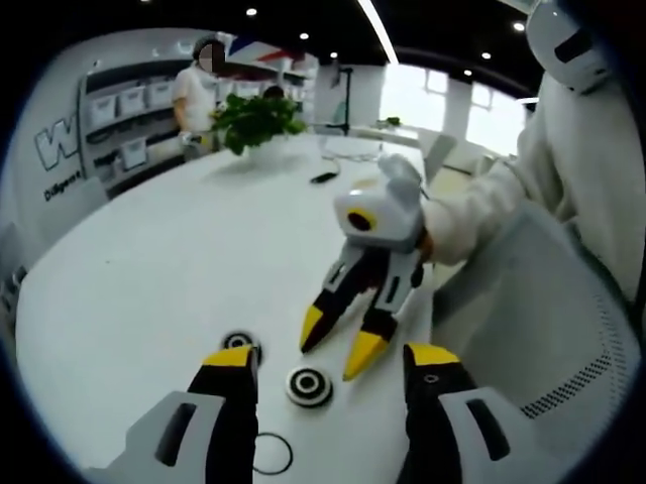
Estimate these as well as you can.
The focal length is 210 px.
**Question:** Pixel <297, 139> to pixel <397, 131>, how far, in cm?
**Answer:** 280.3 cm

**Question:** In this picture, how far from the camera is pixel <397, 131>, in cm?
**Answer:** 339.7 cm

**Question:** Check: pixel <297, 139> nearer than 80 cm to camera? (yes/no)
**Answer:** no

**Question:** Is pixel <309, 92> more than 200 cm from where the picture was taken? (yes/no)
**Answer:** yes

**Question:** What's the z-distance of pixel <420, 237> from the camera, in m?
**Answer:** 0.201 m

